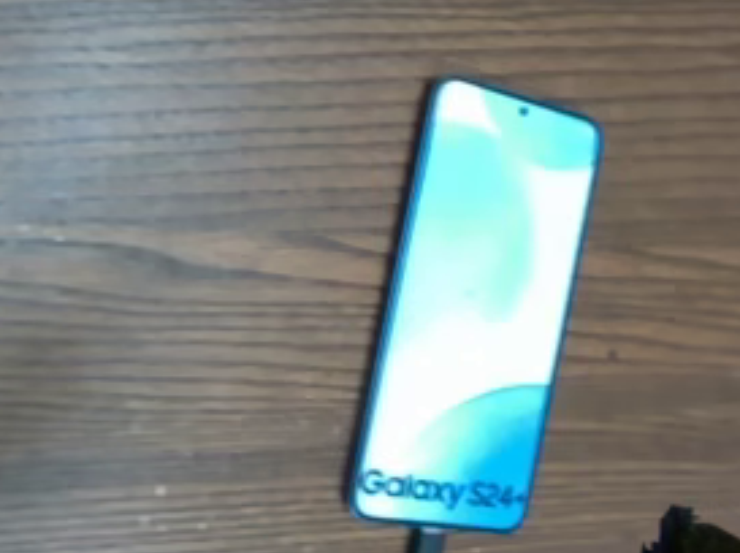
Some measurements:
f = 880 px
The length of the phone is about sixteen centimetres.
